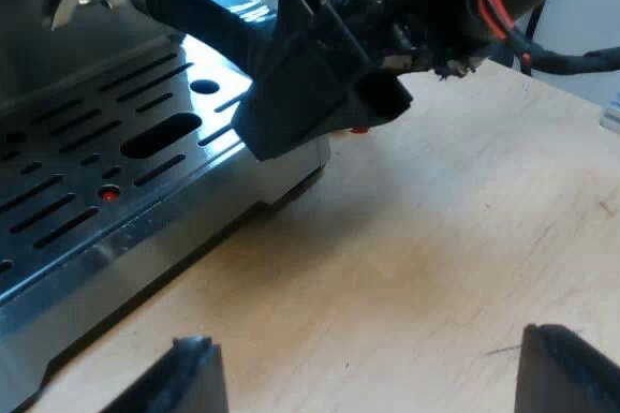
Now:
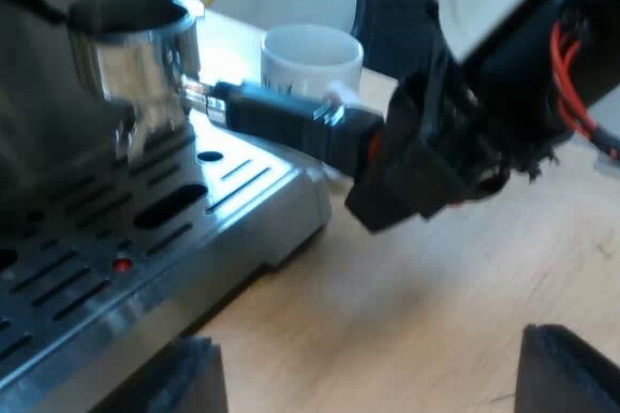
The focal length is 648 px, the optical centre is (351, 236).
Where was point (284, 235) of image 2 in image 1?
[281, 174]
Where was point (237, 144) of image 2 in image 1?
[230, 75]
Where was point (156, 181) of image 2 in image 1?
[146, 109]
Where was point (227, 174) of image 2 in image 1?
[222, 106]
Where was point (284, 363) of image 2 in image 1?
[277, 306]
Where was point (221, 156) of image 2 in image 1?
[218, 87]
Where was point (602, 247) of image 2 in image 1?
[605, 204]
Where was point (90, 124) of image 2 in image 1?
[76, 43]
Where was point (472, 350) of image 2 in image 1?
[470, 301]
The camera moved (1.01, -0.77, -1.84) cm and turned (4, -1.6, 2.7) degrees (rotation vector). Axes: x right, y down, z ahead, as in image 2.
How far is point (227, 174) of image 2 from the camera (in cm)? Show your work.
In image 1: (222, 106)
Lens distortion: small
Corrected for the turn = (222, 106) rotated by (-4, 1.6, -2.7) degrees = (237, 159)
Disparity in y = 159 − 174 = -15 px
Pixels from centre = 159 − 236 = -77 px
Depth = (focal length × move down − pixels from centre × move ahead) ÷ disparity = (648 × (-0.77) − (-77) × (-1.84)) ÷ (-15) = (-498.96 − 141.68) ÷ (-15) = -640.64 ÷ (-15) = 42.7 cm
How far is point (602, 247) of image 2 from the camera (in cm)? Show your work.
In image 1: (605, 204)
Lens distortion: small
Corrected for the turn = (605, 204) rotated by (-4, 1.6, -2.7) degrees = (625, 237)
Disparity in x = 625 − 602 = 23 px
Pixels from centre = 625 − 351 = 274 px
Depth = (focal length × move right − pixels from centre × move ahead) ÷ disparity = (648 × 1.01 − 274 × (-1.84)) ÷ 23 = (654.48 − (-504.16)) ÷ 23 = 1158.64 ÷ 23 = 50.4 cm
